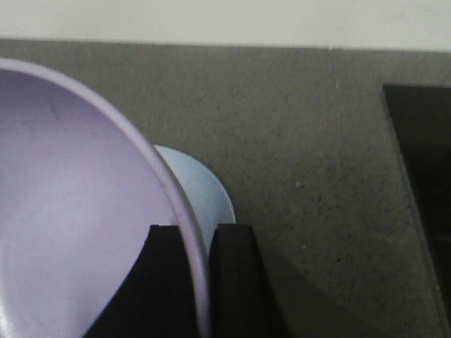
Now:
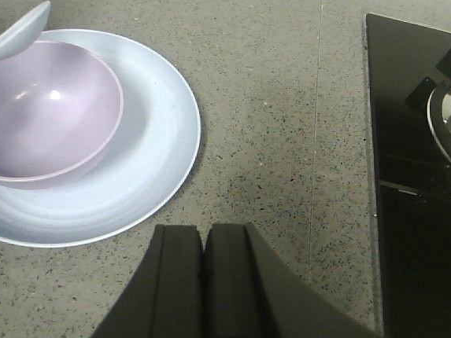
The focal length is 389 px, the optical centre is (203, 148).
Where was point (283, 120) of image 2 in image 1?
[319, 199]
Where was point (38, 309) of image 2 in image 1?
out of view
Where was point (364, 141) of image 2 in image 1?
[408, 208]
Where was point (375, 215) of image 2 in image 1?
[437, 288]
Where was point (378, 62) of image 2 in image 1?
[404, 127]
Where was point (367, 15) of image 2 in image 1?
[384, 85]
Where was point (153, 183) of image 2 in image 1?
hidden
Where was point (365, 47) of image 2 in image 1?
[388, 115]
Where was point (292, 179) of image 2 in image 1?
[339, 259]
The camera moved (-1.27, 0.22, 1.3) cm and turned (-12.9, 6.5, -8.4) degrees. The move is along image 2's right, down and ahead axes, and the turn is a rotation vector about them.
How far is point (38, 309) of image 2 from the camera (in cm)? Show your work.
Match in image 1: out of view, so can't triangulate
Depth: about 27.6 cm
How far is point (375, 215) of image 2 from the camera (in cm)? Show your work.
Match in image 1: (437, 288)
Lens distortion: small
Without the rotation = (437, 288) rotated by (12.9, -6.5, 8.4) degrees = (355, 216)
Shift in x = 355 - 375 = -20 px
Pixels from centre = 355 - 203 = 152 px
Depth = (focal length * move right - pixels from centre * move ahead) / shift = (389 * (-1.27) - 152 * 1.3) / (-20) = (-494.03 - 197.6) / (-20) = -691.63 / (-20) = 34.6 cm
